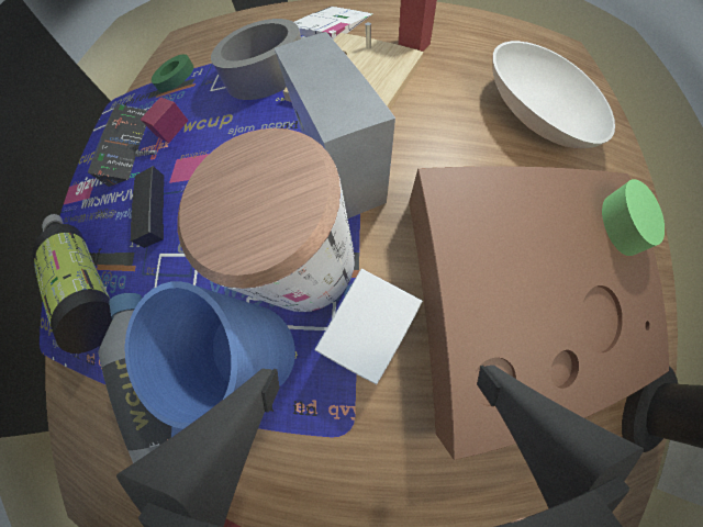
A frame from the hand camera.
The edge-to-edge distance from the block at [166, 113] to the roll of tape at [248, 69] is 0.056 metres.
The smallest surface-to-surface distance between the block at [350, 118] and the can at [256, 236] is 0.006 metres.
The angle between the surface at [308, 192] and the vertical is 90 degrees.
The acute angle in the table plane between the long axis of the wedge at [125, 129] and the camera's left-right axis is 86 degrees.
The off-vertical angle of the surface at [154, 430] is 53 degrees.
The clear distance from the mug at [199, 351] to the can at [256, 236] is 0.006 metres.
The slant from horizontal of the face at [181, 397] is 90 degrees.
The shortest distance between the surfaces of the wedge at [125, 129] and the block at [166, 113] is 0.026 metres.
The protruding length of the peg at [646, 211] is 0.029 metres.
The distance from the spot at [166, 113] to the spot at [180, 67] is 0.113 metres.
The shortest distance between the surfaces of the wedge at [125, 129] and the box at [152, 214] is 0.039 metres.
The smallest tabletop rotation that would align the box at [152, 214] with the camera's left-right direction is 74 degrees.
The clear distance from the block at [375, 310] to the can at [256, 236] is 0.007 metres.
